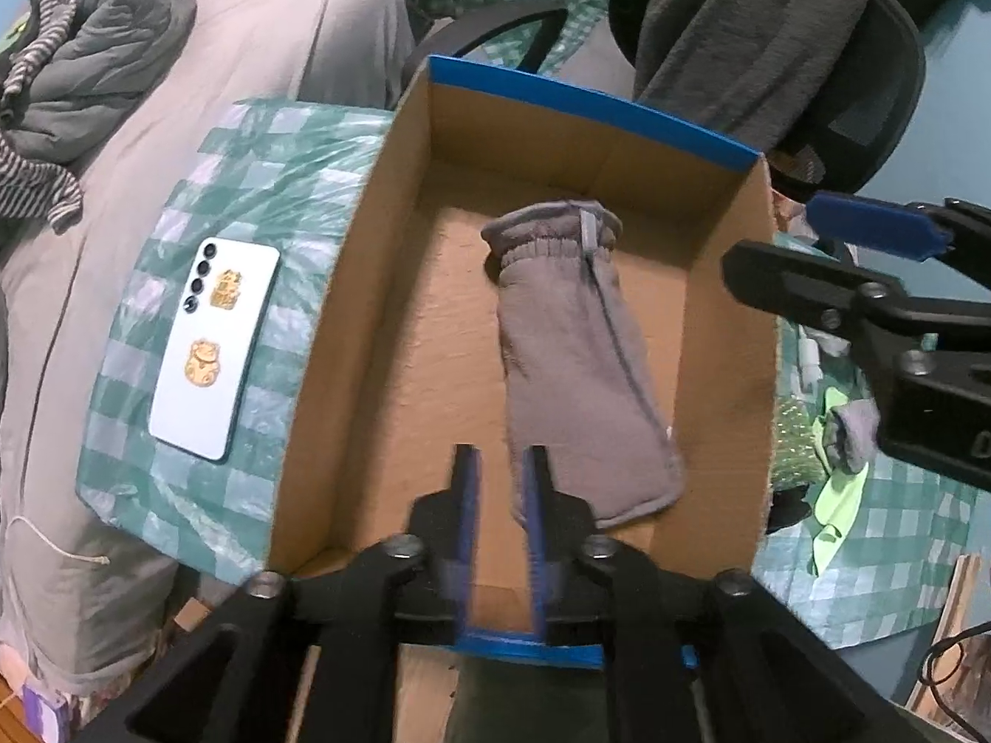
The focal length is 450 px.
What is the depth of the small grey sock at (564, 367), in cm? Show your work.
Real size ≈ 9.3 cm
Opposite edges: (506, 382), (645, 347)
Apparent size = √((645 - 506)² + (382 - 347)²) = 143 px
Distance = focal length × real size / apparent size = 450 × 9.3 / 143 = 29.3 cm
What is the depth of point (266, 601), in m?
0.061
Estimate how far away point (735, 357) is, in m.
0.245
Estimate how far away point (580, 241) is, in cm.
26.8
